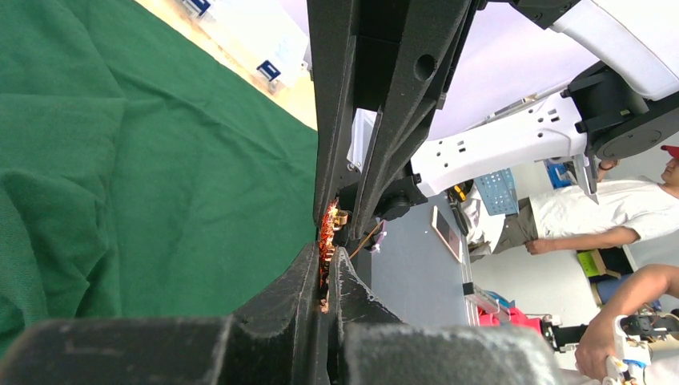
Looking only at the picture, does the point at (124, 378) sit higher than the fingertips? Nope.
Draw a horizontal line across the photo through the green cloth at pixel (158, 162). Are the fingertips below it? Yep.
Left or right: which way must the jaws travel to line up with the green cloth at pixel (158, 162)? My answer: left.
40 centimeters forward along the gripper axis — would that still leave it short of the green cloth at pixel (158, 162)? Nope
